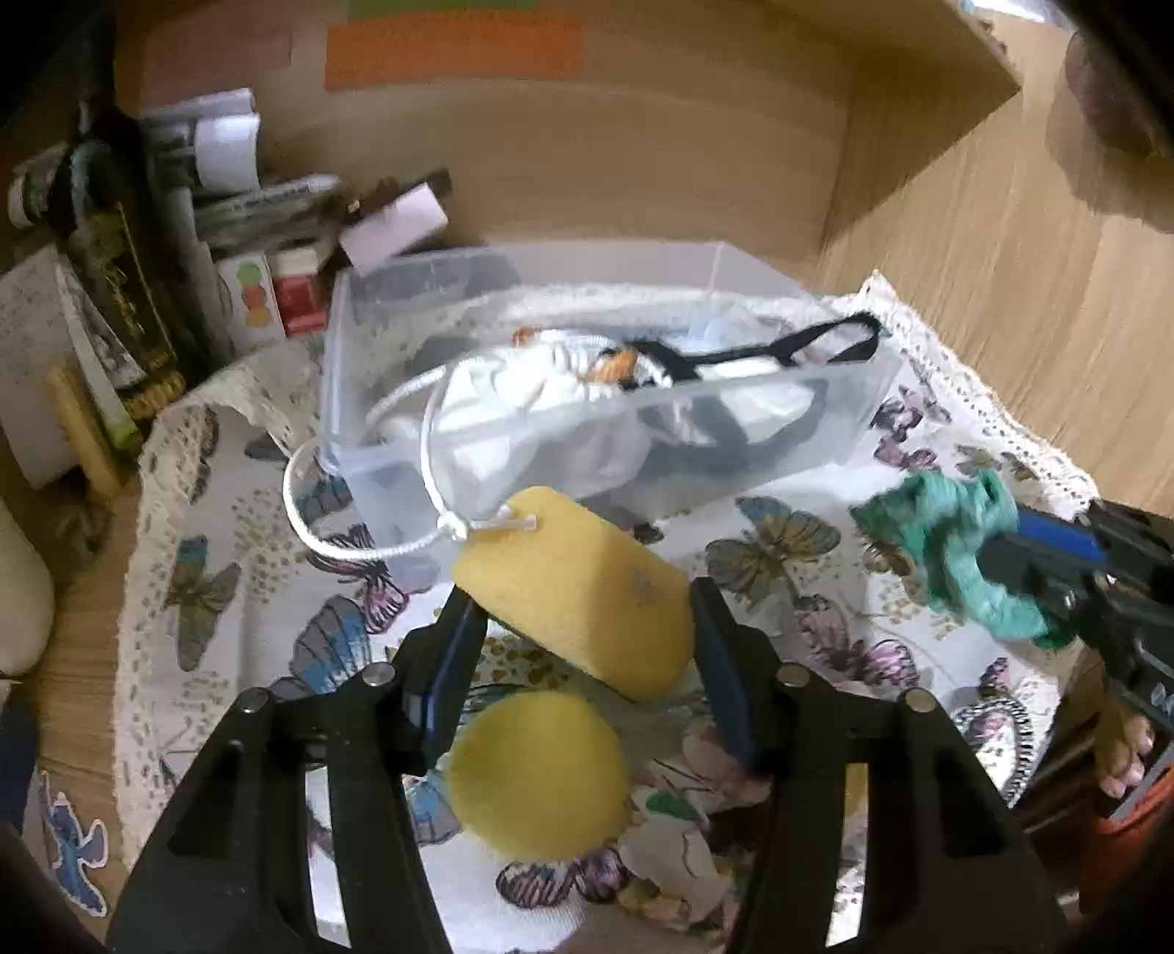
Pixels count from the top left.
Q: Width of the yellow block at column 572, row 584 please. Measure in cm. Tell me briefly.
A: Close to 3.5 cm.
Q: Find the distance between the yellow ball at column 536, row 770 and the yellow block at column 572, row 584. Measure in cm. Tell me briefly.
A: About 4.7 cm.
